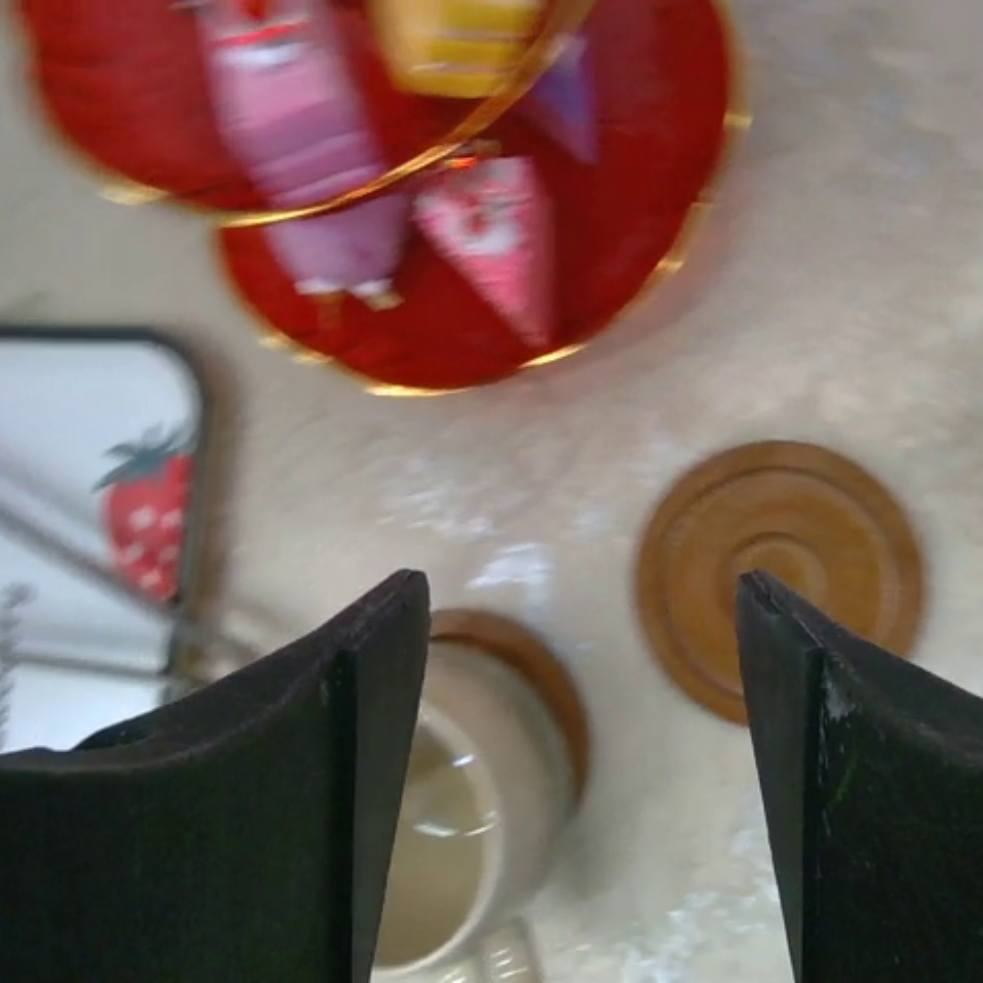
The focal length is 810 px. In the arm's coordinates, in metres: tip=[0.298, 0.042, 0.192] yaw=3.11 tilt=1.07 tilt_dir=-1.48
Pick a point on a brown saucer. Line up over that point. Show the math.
Brown saucer: at (791, 510)
Going straight down, the gripper lands at: (688, 610)
Offset right in the picture: about 0.041 m
Offset up in the picture: about 0.036 m
Picture right, in the arm's axes = (cos(yaw), sin(yaw)) = (cos(3.11), sin(3.11)) = (-1.000, 0.032)
Picture up, in the arm's axes = (-sin(yaw), cos(yaw)) = (-0.032, -1.000)
Move = offset right * picture right + offset up * picture up = 0.041 * (-1.000, 0.032) + 0.036 * (-0.032, -1.000) = (-0.042, -0.035) m
Goal = tip + move = (0.298, 0.042) + (-0.042, -0.035) = (0.256, 0.007) m
Distance to move = sqrt((-0.042)^2 + (-0.035)^2) = 0.055 m
Lined up to begin with (within 0.02 m)? 0.055 >= 0.02, so no
